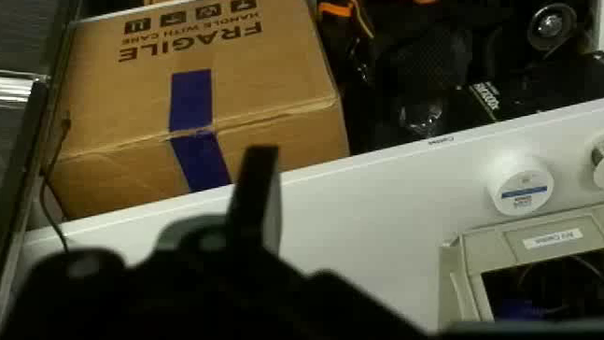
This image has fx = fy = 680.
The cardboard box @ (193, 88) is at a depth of eight hundred eleven millimetres.
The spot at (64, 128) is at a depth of seven hundred ninety millimetres.
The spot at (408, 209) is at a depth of seven hundred nine millimetres.
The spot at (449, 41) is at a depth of eight hundred twenty-four millimetres.
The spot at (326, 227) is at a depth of seven hundred twelve millimetres.
